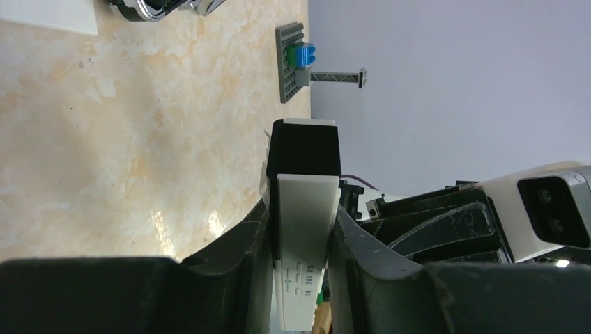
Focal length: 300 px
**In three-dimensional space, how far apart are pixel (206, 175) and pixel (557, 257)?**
Approximately 33.3 centimeters.

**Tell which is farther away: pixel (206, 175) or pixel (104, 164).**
Pixel (206, 175).

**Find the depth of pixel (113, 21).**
Approximately 21.6 centimeters.

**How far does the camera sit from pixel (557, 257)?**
Approximately 21.9 centimeters.

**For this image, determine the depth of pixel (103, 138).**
Approximately 21.8 centimeters.

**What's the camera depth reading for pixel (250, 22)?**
Approximately 41.6 centimeters.

